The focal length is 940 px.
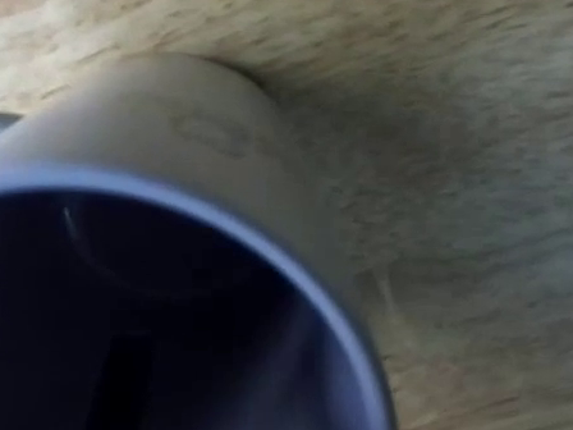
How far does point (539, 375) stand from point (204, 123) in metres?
0.15

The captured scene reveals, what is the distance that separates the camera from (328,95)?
238mm

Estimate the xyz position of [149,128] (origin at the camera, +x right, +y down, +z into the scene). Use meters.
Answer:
(-0.021, -0.013, 0.139)

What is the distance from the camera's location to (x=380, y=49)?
9.24 inches

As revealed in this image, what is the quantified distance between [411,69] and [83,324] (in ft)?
0.34

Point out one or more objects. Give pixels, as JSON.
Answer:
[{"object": "mug", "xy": [195, 111]}]

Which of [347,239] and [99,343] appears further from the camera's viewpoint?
[347,239]

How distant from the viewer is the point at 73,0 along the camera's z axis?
0.751 feet

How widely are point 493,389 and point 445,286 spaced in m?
0.04

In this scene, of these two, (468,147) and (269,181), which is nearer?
(269,181)

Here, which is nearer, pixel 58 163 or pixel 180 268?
pixel 58 163

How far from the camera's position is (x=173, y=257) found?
24.9 cm

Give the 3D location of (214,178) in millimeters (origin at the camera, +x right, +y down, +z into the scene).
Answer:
(-10, -5, 125)

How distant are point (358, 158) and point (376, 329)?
0.165 feet

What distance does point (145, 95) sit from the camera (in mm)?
166

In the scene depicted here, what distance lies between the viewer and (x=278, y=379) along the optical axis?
19.7cm

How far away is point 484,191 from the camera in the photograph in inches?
9.76

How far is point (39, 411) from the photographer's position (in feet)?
0.62
